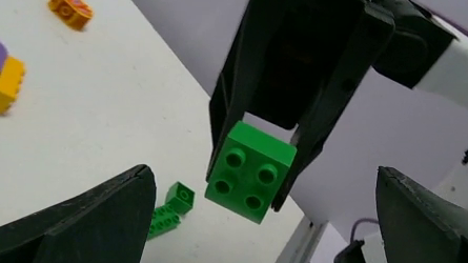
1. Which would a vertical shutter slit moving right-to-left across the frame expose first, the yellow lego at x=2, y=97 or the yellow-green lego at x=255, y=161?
the yellow-green lego
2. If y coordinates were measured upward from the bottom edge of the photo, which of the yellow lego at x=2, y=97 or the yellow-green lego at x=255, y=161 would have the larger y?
the yellow lego
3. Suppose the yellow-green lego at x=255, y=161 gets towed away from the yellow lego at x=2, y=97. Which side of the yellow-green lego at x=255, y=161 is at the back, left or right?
left
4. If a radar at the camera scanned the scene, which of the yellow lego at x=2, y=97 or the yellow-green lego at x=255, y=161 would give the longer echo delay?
the yellow lego
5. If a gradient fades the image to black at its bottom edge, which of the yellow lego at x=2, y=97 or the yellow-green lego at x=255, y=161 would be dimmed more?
the yellow-green lego
